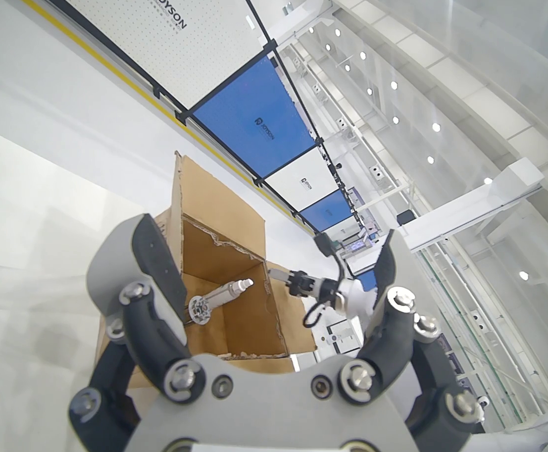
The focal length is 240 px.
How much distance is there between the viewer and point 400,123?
6317 mm

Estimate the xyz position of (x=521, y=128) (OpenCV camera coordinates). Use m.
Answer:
(4.582, -1.794, 3.998)

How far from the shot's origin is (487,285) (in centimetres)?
579.2

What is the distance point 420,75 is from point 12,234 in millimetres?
7043

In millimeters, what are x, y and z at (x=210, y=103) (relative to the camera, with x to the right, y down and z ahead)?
(-634, -1217, 2287)

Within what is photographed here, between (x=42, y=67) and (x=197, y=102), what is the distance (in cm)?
124.0

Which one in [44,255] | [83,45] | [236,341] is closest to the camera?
[44,255]

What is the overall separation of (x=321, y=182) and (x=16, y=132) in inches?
140.21

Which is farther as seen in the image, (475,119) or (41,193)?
(475,119)

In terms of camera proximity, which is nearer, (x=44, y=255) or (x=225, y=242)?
(x=44, y=255)

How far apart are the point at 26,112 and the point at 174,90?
132.3 cm

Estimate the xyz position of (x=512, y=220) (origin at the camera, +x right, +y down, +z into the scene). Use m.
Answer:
(5.088, -0.118, 4.763)

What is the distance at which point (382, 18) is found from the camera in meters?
5.293

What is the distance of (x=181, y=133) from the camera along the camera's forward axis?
222.6 centimetres

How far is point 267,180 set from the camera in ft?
11.472

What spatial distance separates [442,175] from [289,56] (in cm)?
521.2

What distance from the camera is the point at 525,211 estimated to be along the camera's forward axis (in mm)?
4351

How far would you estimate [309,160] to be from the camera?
338.8 cm

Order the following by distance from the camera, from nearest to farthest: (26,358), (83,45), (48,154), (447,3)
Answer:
(26,358), (48,154), (83,45), (447,3)

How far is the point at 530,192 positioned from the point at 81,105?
614.0cm

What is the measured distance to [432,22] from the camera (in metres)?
4.483

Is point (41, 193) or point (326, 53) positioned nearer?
point (41, 193)

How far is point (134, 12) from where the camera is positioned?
5.103 ft
